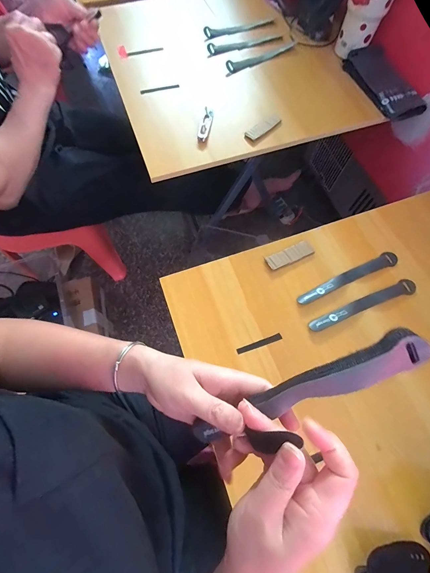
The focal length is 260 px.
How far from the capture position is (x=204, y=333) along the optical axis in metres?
0.414

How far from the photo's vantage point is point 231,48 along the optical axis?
693mm

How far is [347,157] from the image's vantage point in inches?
40.09

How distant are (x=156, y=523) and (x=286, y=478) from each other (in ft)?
0.734

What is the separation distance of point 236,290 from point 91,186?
1.601 ft

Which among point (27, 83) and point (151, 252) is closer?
point (27, 83)

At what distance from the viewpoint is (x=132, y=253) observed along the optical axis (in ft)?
3.455

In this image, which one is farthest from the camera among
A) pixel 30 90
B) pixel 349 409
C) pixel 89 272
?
pixel 89 272

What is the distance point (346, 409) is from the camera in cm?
39.4

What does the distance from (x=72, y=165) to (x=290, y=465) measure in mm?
742

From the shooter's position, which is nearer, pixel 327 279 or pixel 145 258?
pixel 327 279

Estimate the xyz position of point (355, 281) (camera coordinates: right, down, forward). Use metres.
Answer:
(0.242, -0.009, 0.460)

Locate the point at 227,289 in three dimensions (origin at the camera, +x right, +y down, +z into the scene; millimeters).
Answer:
(20, 6, 443)

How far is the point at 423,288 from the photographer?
472mm

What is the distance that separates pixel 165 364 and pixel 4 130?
1.833 ft

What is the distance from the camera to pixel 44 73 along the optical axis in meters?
0.522

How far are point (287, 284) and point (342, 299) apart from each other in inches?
3.63

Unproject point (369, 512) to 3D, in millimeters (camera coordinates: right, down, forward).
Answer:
(195, 287, 339)

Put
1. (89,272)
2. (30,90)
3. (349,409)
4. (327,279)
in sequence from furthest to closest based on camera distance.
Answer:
(89,272), (30,90), (327,279), (349,409)

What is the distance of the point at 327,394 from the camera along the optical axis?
0.204m

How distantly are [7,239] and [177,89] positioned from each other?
23.30 inches

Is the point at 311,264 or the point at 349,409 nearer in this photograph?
the point at 349,409

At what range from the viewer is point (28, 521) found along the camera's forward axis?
0.163m
